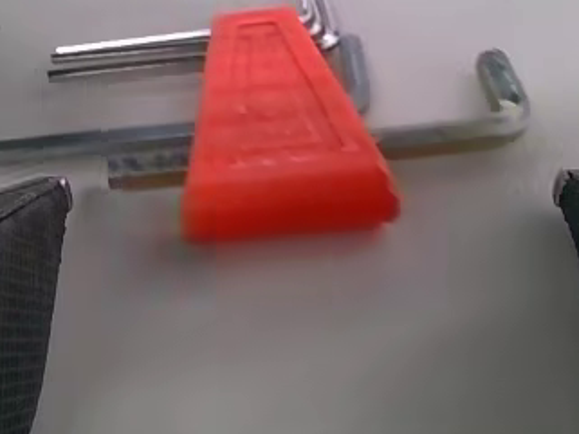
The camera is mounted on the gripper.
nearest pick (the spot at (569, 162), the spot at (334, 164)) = the spot at (334, 164)
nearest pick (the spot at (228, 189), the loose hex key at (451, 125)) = the spot at (228, 189)
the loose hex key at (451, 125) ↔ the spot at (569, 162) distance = 1.9 centimeters
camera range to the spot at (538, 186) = 11.7 centimeters
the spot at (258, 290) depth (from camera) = 10.7 centimeters
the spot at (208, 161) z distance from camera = 9.9 centimeters
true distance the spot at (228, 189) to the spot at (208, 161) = 0.6 centimeters
